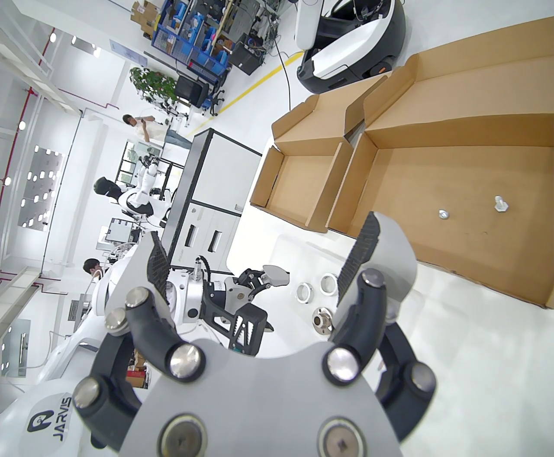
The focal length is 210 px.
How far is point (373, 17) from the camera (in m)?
1.139
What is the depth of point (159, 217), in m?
2.181
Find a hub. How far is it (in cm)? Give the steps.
Position in the image: (322, 321)
Edges: (321, 335), (323, 307)
Apparent size = √((323 - 321)² + (335 - 307)²) = 28 px
Physical size ≈ 5.7 cm
Depth = focal length · physical size / apparent size = 210 · 5.7 / 28 = 42.8 cm
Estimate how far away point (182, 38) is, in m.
3.920
